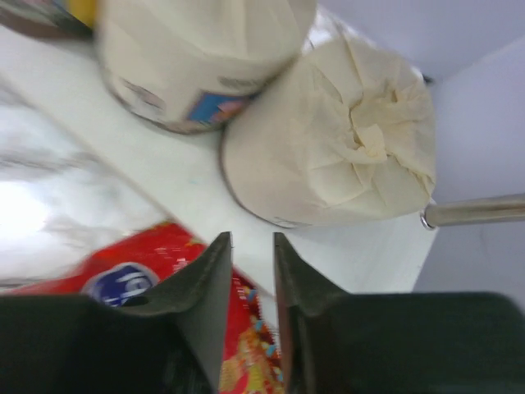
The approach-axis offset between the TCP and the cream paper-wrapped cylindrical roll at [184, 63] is 73 mm.
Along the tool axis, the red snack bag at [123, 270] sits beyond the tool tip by 29 mm.
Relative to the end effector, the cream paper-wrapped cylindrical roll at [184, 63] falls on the left.
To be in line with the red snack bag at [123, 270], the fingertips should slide 95 mm to the left.
